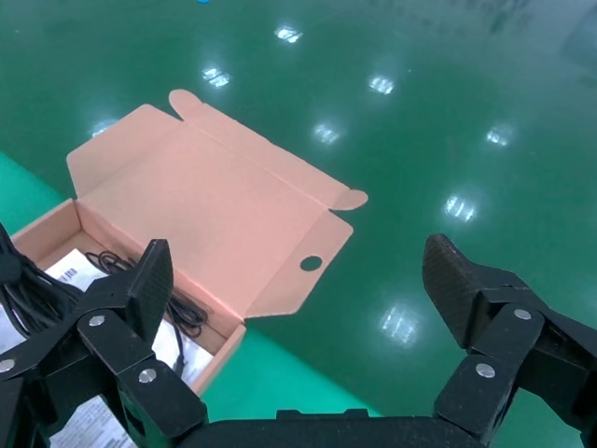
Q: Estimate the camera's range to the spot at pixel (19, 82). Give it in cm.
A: 54.8 cm
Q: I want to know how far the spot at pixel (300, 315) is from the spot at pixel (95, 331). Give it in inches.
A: 12.2 in
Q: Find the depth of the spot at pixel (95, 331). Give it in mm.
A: 95 mm
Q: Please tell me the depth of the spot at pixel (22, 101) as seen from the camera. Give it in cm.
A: 52.9 cm
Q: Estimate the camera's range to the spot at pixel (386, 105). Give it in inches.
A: 23.9 in
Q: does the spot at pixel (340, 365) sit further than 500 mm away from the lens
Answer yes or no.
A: no
